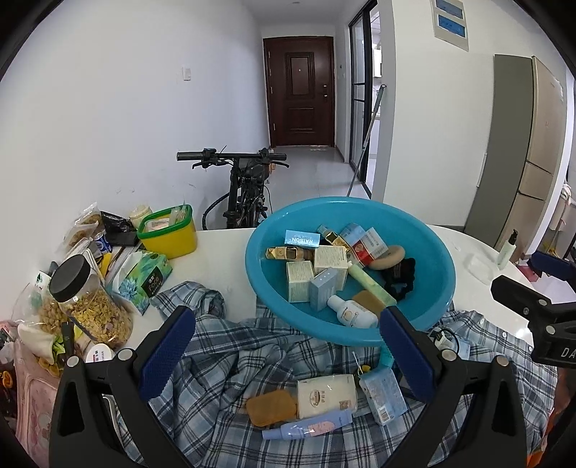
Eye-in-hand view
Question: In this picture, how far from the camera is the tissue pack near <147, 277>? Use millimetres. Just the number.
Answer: 366

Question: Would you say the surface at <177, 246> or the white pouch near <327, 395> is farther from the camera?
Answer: surface at <177, 246>

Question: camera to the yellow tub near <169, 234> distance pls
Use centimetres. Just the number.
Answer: 43.3

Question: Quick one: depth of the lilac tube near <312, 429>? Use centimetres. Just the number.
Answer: 19.6

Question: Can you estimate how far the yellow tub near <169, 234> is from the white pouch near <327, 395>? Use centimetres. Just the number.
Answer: 42.6

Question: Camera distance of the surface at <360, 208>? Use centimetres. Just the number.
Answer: 46.3

